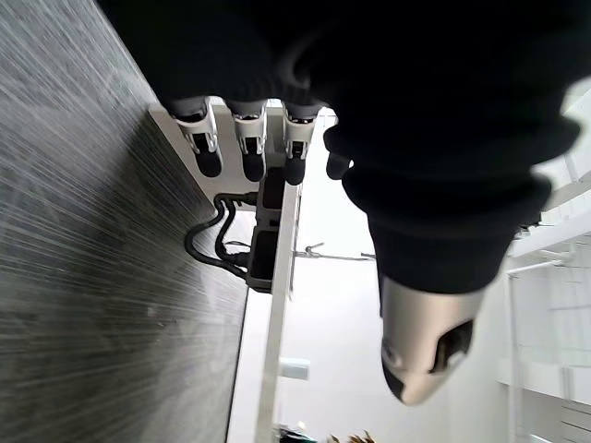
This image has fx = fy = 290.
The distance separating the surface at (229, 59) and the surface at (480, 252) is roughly 6.9 cm.
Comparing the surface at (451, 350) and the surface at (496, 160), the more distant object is the surface at (451, 350).
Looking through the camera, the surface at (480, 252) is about 5.5 cm away.
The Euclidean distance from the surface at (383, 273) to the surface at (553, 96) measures 4.2 cm.
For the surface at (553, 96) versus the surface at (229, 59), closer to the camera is the surface at (553, 96).
